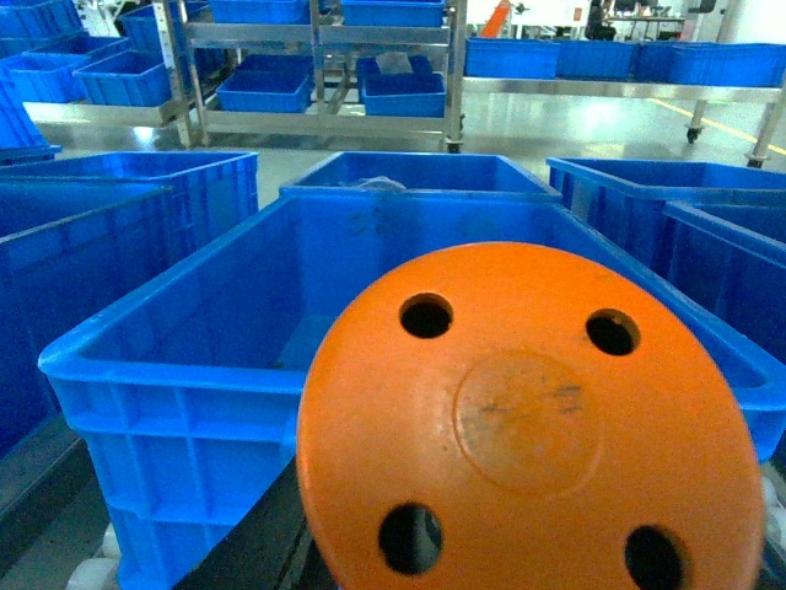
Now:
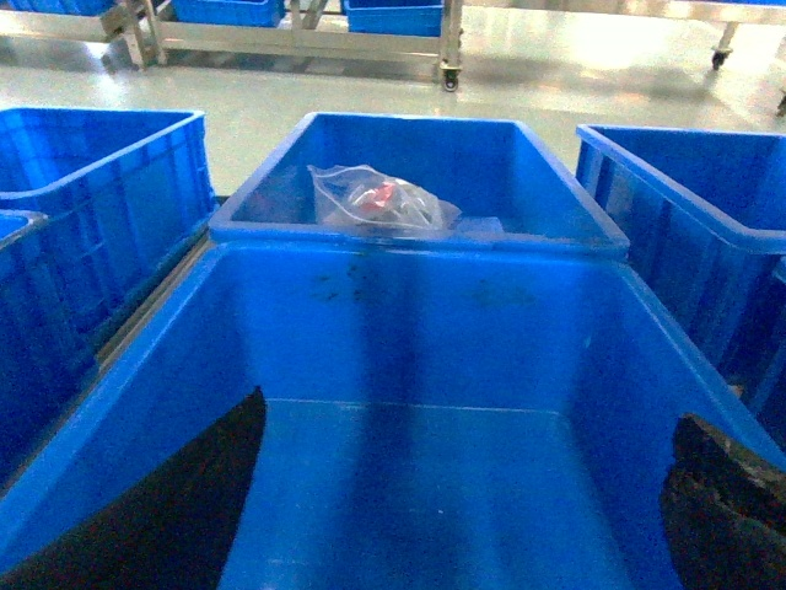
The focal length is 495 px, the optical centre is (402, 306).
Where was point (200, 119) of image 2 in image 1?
[255, 157]
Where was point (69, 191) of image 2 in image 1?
[178, 180]
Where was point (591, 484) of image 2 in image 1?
hidden
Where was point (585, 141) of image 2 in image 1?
[553, 167]
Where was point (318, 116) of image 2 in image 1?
[345, 153]
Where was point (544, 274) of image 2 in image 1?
[503, 211]
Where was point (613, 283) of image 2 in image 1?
[549, 213]
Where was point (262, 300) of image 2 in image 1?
[313, 235]
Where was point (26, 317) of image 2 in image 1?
[156, 247]
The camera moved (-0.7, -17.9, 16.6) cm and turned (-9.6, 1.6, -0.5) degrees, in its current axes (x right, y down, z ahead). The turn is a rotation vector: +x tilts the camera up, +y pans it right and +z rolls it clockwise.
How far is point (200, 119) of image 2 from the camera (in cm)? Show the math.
Match in image 1: (255, 157)
Lens distortion: small
Without the rotation = (255, 157) rotated by (9.6, -1.6, 0.5) degrees = (231, 57)
Disparity in y = 57 - 119 = -62 px
Pixels from centre = 57 - 306 = -249 px
Depth = (focal length * move down - pixels from centre * move ahead) / disparity = (495 * (-17.9) - (-249) * 16.6) / (-62) = (-8860.5 - (-4133.4)) / (-62) = -4727.1 / (-62) = 76.2 cm
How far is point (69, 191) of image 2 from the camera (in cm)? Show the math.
Match in image 1: (178, 180)
Lens distortion: small
Without the rotation = (178, 180) rotated by (9.6, -1.6, 0.5) degrees = (148, 82)
Disparity in y = 82 - 191 = -109 px
Pixels from centre = 82 - 306 = -224 px
Depth = (focal length * move down - pixels from centre * move ahead) / disparity = (495 * (-17.9) - (-224) * 16.6) / (-109) = (-8860.5 - (-3718.4)) / (-109) = -5142.1 / (-109) = 47.2 cm
